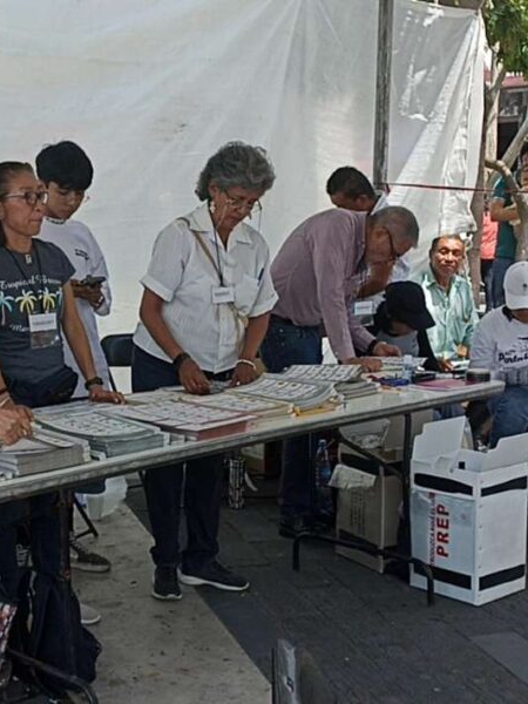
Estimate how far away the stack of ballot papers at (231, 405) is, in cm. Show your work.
Edges: (184, 395), (284, 415)
Real size ≈ 31.4 cm
Size in the image = √((284 - 184)² + (415 - 395)²) = 102 px
Focal length ≈ 990 px
Distance from the camera = focal length · real size / size in the image = 990 · 31.4 / 102 = 304.8 cm
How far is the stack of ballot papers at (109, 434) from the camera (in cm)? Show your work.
Edges: (39, 417), (161, 447)
Real size ≈ 33.4 cm
Size in the image = √((161 - 39)² + (447 - 417)²) = 126 px
Distance from the camera = focal length · real size / size in the image = 990 · 33.4 / 126 = 262.4 cm
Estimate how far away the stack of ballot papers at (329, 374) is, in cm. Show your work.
Edges: (279, 376), (378, 383)
Real size ≈ 34.2 cm
Size in the image = √((378 - 279)² + (383 - 376)²) = 99 px
Distance from the camera = focal length · real size / size in the image = 990 · 34.2 / 99 = 342.0 cm
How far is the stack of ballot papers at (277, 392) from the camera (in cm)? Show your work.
Edges: (239, 386), (333, 399)
Real size ≈ 30.6 cm
Size in the image = √((333 - 239)² + (399 - 386)²) = 95 px
Distance from the camera = focal length · real size / size in the image = 990 · 30.6 / 95 = 318.9 cm
